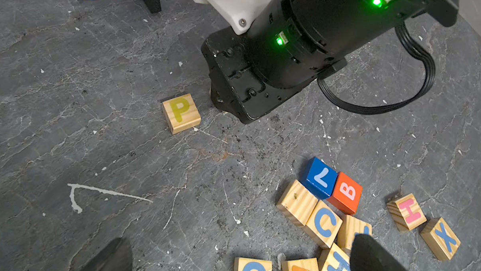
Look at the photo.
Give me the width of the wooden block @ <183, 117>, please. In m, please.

about 0.030 m

